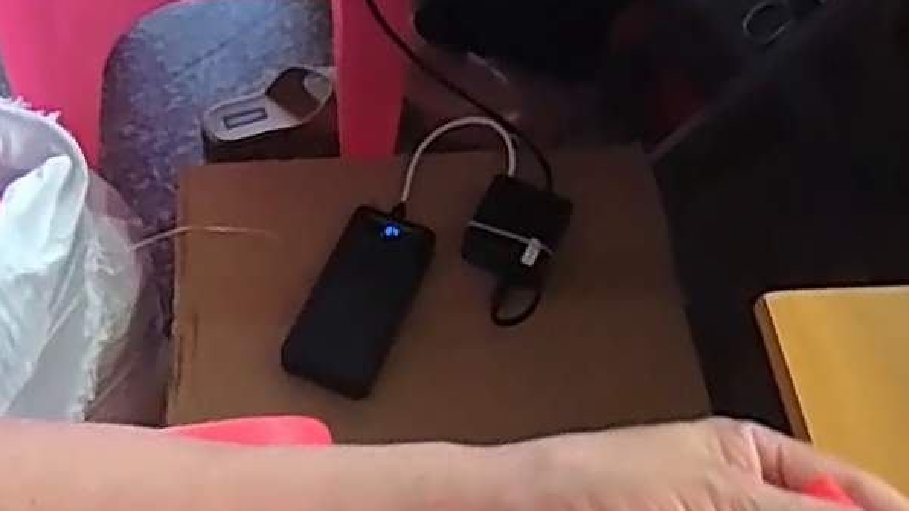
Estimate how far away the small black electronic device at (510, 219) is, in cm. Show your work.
Edge pixels: (537, 185), (492, 276)
Actual span ≈ 8.4 cm
Apparent span = √((537 − 492)² + (276 − 185)²) = 102 px
Focal length ≈ 1010 px
Distance from the camera = focal length × actual span / apparent span = 1010 × 8.4 / 102 = 83.2 cm
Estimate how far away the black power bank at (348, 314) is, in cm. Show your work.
Edge pixels: (403, 205), (317, 386)
Actual span ≈ 15.9 cm
Apparent span = √((403 − 317)² + (386 − 205)²) = 200 px
Distance from the camera = focal length × actual span / apparent span = 1010 × 15.9 / 200 = 80.3 cm
